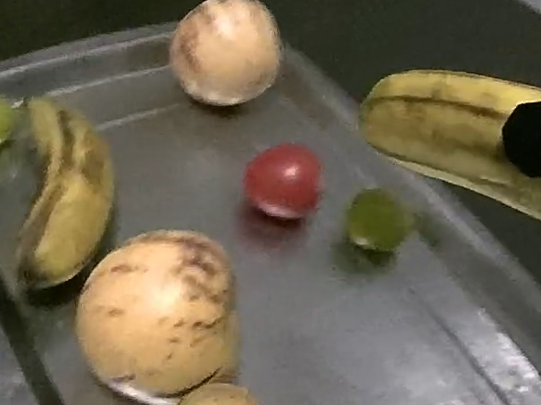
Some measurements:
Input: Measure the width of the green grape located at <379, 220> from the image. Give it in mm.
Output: Roughly 27 mm.
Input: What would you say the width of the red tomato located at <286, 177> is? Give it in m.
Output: About 0.031 m.
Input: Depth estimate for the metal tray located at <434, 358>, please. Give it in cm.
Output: Maybe 24.6 cm.
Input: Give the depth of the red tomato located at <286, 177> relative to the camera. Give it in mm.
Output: 261 mm or so.
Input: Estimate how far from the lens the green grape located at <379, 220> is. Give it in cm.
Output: I'd estimate 26.3 cm.
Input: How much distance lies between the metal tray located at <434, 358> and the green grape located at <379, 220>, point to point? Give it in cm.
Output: Around 6.0 cm, point to point.
